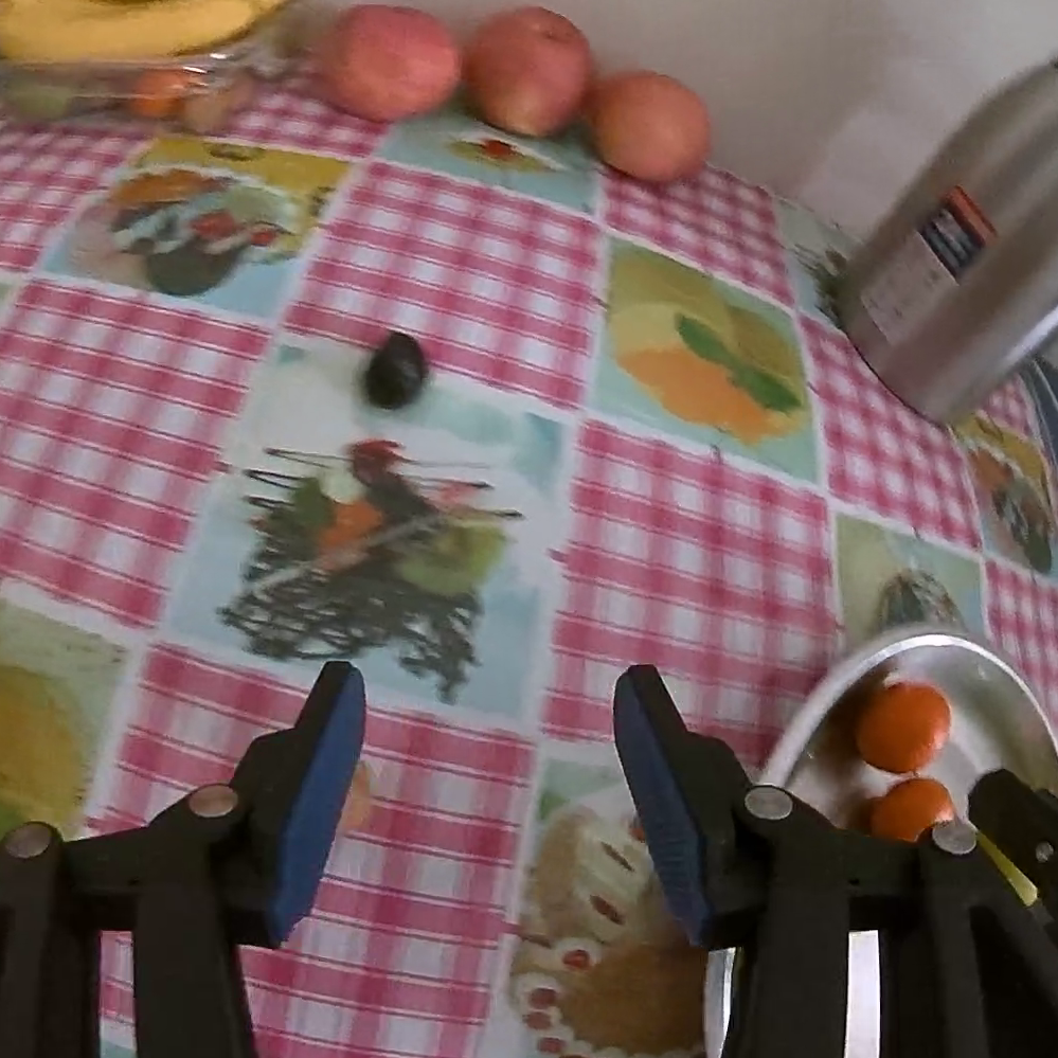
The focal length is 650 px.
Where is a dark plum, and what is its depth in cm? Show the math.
Location: (395, 368)
Edge pixels: (379, 408), (414, 338)
Size in pixels = √((414 - 379)² + (408 - 338)²) = 78 px
Actual size ≈ 2.8 cm
Depth = focal length × actual size / size in pixels = 650 × 2.8 / 78 = 23.3 cm
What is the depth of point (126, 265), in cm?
23.4
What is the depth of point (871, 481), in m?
0.279
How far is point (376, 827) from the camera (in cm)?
17.2
